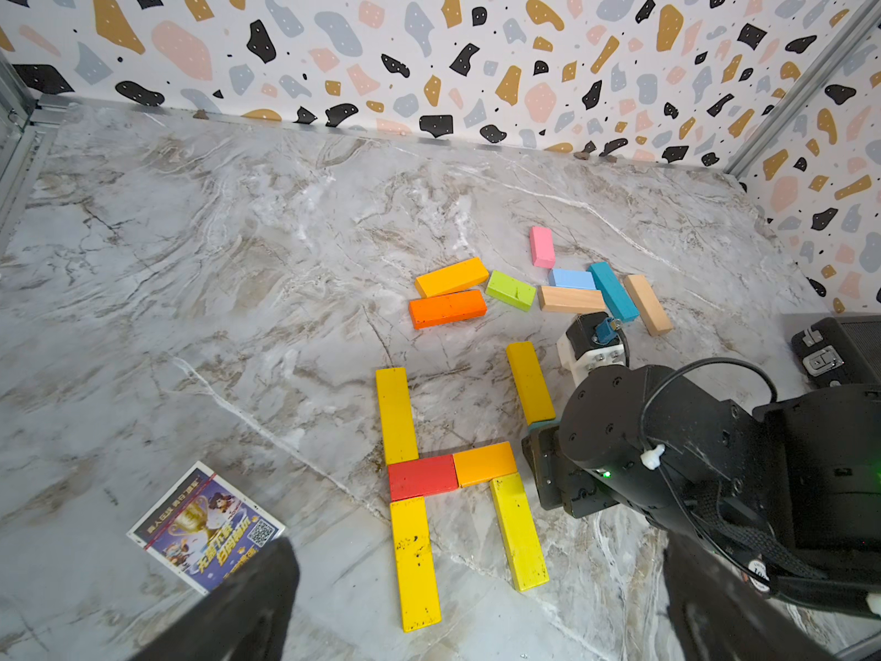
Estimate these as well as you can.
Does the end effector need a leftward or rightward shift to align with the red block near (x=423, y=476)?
left
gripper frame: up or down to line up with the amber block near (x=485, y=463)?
down
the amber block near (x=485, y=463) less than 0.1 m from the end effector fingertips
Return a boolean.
false
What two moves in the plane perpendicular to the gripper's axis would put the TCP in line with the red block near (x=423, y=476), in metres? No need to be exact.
left 0.05 / down 0.16
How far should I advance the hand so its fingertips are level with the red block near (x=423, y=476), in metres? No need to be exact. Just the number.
0.19
